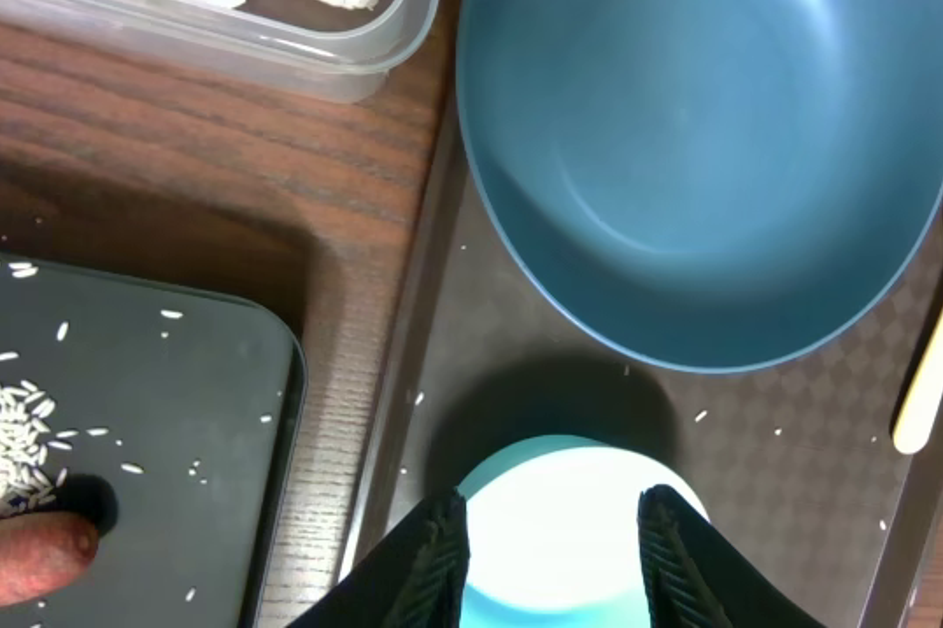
Question: distance left right from fingers to the black tray at pixel (821,504)?
1. right 144mm 2. left 144mm
Answer: 1.

Question: How far is the black tray at pixel (821,504) beyond where the jaws currently end, along the gripper axis?
1. 322mm 2. 221mm 3. 152mm
Answer: 3.

